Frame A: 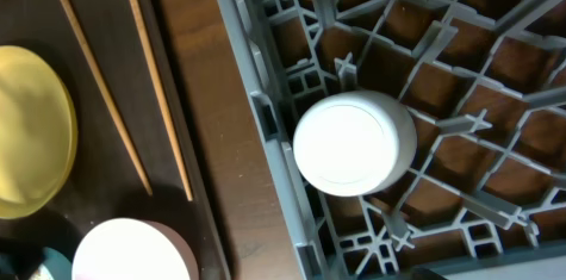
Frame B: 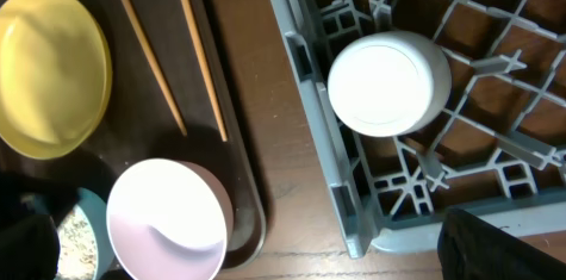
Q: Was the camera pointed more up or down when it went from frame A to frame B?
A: down
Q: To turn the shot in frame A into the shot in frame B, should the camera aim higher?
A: no
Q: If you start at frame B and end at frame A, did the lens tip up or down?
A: up
